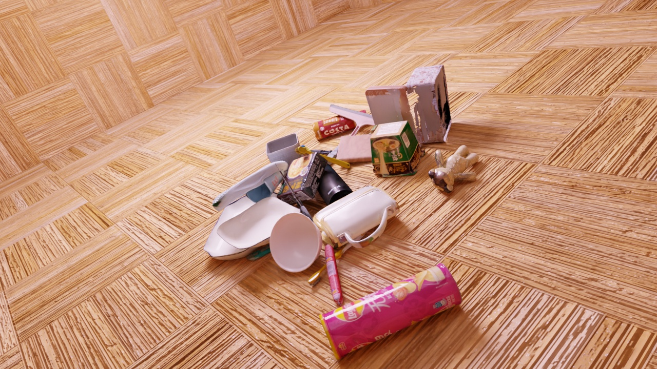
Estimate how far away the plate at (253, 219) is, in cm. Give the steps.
Edge pixels: (225, 242), (288, 204)
Physical size ~ 16.2 cm
Size in pixels = sqrt((288 - 225)**2 + (242 - 204)**2) = 74 px
Focal length ~ 470 px
Distance = focal length * physical size / size in pixels = 470 * 16.2 / 74 = 102.9 cm
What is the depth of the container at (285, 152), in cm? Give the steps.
Edge pixels: (266, 145), (300, 145)
Physical size ~ 9.3 cm
Size in pixels = 300 - 266 = 34 px
Distance = focal length * physical size / size in pixels = 470 * 9.3 / 34 = 128.6 cm
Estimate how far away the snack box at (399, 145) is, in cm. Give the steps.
Edge pixels: (397, 121), (397, 175)
Physical size ~ 13.5 cm
Size in pixels = 175 - 121 = 54 px
Distance = focal length * physical size / size in pixels = 470 * 13.5 / 54 = 117.5 cm
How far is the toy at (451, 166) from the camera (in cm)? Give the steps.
Edge pixels: (428, 173), (475, 173)
Physical size ~ 10.7 cm
Size in pixels = 475 - 428 = 47 px
Distance = focal length * physical size / size in pixels = 470 * 10.7 / 47 = 107.0 cm
